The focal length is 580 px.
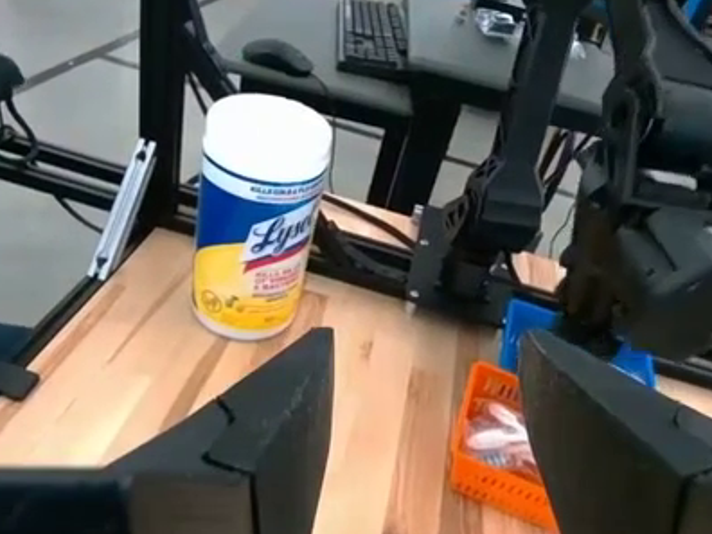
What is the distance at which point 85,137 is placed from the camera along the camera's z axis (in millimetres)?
2354

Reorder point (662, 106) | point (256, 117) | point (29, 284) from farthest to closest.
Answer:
point (29, 284) → point (256, 117) → point (662, 106)

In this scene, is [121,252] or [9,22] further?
[9,22]

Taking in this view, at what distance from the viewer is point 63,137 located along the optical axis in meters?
2.316

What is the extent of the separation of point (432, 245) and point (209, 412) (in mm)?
651

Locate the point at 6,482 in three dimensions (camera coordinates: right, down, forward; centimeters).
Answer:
(-2.1, 1.3, 3.6)

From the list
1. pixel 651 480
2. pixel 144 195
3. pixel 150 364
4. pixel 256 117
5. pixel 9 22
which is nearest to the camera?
pixel 651 480

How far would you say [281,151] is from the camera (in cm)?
46.3

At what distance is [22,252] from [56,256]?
94 mm

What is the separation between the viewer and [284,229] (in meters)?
0.491

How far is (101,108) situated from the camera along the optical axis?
8.420 ft

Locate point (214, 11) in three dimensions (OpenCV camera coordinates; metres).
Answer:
(-0.833, -1.511, 3.437)

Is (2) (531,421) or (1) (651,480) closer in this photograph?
(1) (651,480)

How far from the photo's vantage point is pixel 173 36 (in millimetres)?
547

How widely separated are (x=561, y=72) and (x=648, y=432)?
533mm

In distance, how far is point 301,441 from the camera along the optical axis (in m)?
0.080

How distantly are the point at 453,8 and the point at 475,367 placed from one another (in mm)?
984

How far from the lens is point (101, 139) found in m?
2.368

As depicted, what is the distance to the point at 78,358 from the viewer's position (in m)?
0.511

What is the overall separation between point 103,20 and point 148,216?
127.89 inches

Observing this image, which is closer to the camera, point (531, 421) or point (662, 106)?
point (531, 421)

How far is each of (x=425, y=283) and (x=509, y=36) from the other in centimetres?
71.8

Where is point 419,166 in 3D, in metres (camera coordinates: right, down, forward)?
(0.115, -0.181, 1.043)
